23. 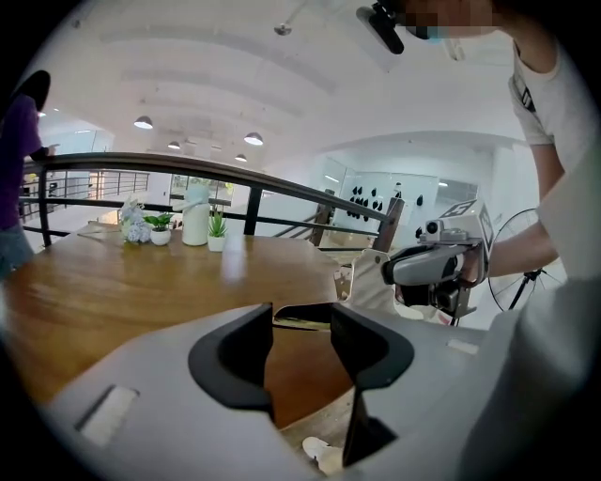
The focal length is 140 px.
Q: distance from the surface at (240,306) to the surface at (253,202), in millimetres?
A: 589
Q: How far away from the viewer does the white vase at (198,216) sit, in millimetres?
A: 350
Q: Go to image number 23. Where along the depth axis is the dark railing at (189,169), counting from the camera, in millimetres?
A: 482
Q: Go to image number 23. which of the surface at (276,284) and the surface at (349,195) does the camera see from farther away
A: surface at (349,195)
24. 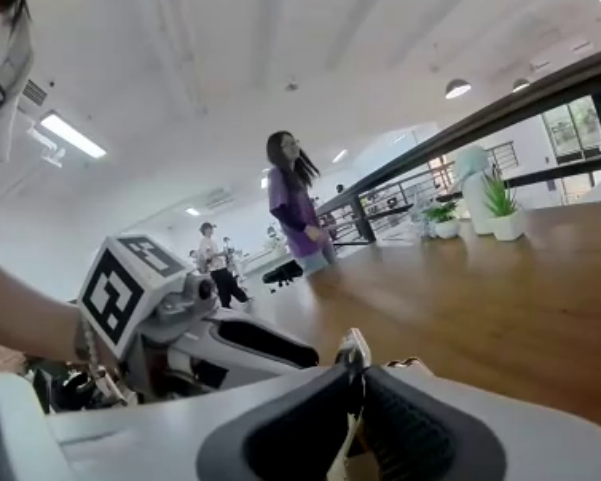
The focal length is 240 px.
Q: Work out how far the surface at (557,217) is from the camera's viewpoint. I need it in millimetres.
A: 283
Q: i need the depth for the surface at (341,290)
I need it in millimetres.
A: 527
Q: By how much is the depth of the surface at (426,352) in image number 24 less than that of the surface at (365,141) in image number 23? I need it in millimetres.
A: 1769
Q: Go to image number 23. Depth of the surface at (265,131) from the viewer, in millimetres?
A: 4086
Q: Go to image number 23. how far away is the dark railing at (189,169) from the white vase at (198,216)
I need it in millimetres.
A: 337
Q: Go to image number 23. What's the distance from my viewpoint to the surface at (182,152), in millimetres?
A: 3893
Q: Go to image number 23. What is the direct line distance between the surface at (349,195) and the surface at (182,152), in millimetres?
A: 6422
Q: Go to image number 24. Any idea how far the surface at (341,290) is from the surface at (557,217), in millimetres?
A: 467
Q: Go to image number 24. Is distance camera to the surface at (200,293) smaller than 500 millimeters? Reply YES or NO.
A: YES
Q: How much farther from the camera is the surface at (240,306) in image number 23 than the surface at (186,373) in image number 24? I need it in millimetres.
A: 65
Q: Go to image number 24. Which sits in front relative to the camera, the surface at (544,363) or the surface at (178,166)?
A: surface at (544,363)
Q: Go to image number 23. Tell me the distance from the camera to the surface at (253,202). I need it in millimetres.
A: 703
